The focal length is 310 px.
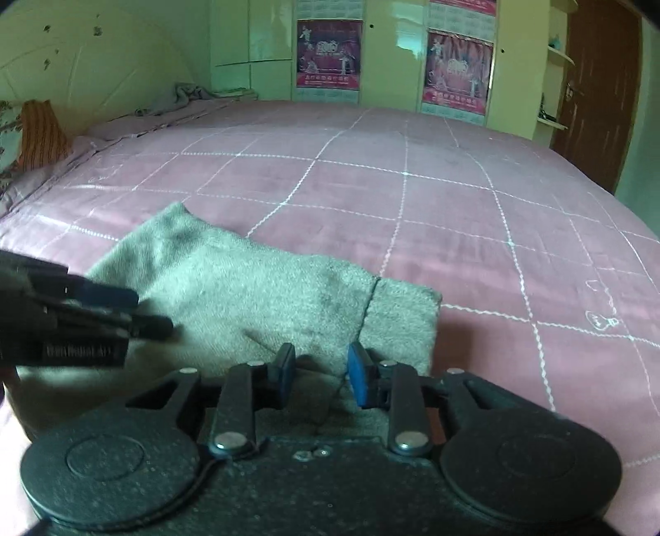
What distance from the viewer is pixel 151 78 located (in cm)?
108.9

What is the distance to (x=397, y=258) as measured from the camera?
12.05 inches

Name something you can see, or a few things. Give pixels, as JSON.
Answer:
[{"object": "orange striped pillow", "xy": [41, 131]}, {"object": "pants", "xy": [247, 297]}]

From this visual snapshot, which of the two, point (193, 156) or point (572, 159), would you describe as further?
point (572, 159)

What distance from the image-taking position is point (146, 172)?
1.685ft

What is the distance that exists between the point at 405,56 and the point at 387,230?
63.97 inches

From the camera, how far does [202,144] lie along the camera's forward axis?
2.099ft

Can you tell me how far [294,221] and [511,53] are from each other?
6.009 feet

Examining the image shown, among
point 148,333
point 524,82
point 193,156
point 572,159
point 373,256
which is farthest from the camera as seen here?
point 572,159

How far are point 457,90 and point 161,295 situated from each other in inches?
73.52

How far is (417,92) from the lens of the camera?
1.483 m

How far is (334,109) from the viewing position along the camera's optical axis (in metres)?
1.016

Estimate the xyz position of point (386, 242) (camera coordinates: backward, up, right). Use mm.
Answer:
(-328, 44, 64)

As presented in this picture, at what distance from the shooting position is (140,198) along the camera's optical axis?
0.421 m

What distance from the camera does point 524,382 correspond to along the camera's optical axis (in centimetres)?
18.8

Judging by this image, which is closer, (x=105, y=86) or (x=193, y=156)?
(x=193, y=156)

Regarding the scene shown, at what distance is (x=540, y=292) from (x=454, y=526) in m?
0.314

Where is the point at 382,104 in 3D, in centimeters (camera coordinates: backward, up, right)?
(-158.1, 104.9, 32.5)
